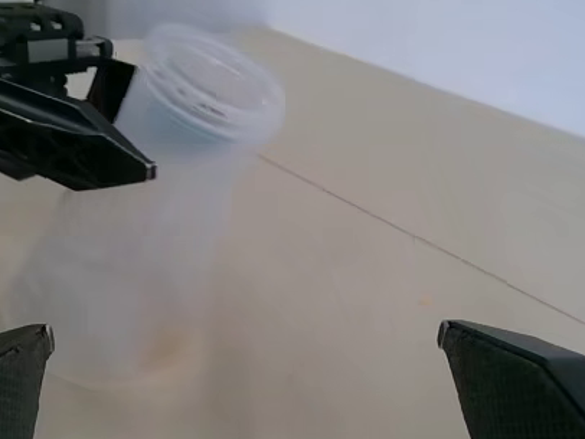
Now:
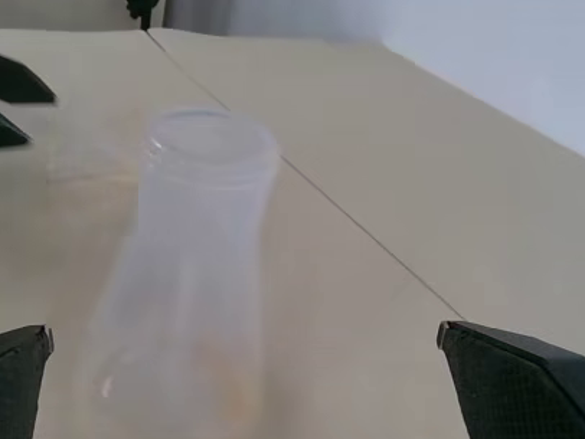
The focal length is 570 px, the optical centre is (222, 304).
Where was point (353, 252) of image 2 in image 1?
[295, 224]
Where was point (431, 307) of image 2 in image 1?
[382, 260]
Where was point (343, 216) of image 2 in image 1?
[274, 193]
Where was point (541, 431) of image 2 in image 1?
on the gripper
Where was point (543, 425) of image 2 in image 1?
on the gripper
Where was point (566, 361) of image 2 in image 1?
on the gripper
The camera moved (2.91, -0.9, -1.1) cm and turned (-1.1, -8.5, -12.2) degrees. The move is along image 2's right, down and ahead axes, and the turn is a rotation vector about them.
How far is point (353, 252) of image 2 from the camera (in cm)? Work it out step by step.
In image 1: (295, 224)
Lens distortion: small
With the camera's turn undone = (295, 224) rotated by (1.1, 8.5, 12.2) degrees = (400, 237)
Shift in x = 400 - 353 = 47 px
Pixels from centre = 400 - 222 = 178 px
Depth = (focal length * move right - pixels from centre * move ahead) / shift = (570 * 2.91 - 178 * (-1.1)) / 47 = (1658.7 - (-195.8)) / 47 = 1854.5 / 47 = 39.5 cm
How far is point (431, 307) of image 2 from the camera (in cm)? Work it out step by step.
In image 1: (382, 260)
Lens distortion: small
With the camera's turn undone = (382, 260) rotated by (1.1, 8.5, 12.2) degrees = (485, 292)
Shift in x = 485 - 431 = 54 px
Pixels from centre = 485 - 222 = 263 px
Depth = (focal length * move right - pixels from centre * move ahead) / shift = (570 * 2.91 - 263 * (-1.1)) / 54 = (1658.7 - (-289.3)) / 54 = 1948 / 54 = 36.1 cm
